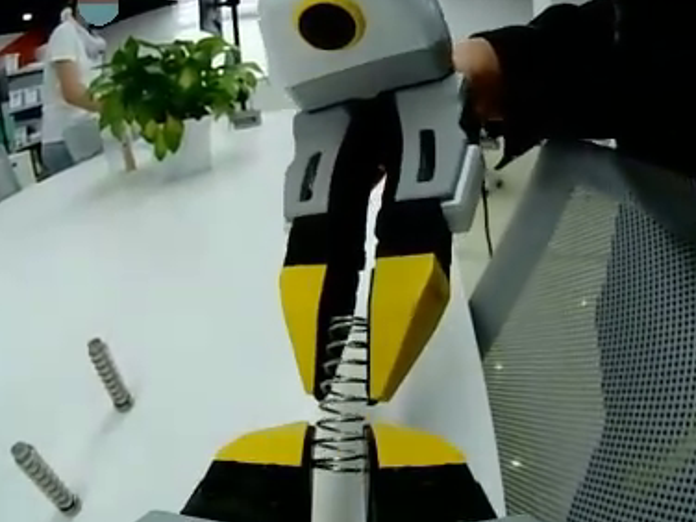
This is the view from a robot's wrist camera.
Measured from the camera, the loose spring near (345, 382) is 123 mm away.
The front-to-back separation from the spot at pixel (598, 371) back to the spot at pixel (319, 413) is 50 mm.
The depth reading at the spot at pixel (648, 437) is 128 mm.
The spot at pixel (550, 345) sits 239 mm from the camera.
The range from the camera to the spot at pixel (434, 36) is 135 mm.
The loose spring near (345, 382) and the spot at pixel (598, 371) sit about 160 mm from each other.
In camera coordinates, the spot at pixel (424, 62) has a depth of 144 mm.
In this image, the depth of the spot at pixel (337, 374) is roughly 128 mm.
